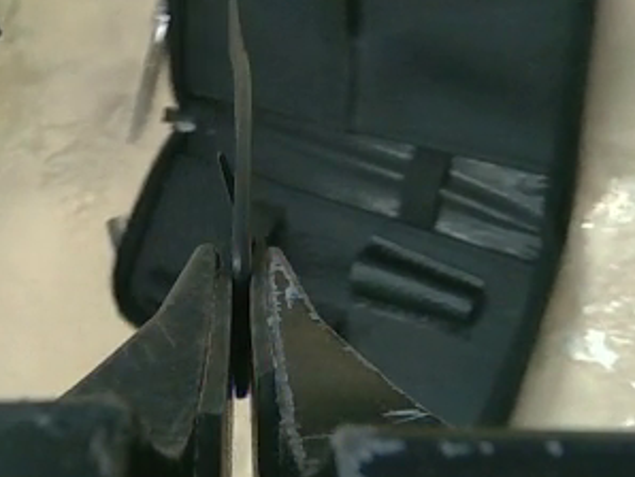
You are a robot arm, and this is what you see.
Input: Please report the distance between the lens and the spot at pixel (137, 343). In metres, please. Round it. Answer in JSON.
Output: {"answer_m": 0.10}
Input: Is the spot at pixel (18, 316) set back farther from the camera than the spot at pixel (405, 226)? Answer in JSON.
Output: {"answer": true}
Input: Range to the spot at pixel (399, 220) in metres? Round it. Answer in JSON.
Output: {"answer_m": 0.33}
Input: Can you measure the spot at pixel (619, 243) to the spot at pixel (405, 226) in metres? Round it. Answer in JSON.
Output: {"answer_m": 0.08}
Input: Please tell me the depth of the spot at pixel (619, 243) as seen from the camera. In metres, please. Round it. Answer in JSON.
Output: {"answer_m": 0.29}
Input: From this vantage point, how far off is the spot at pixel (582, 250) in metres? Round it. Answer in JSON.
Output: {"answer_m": 0.30}
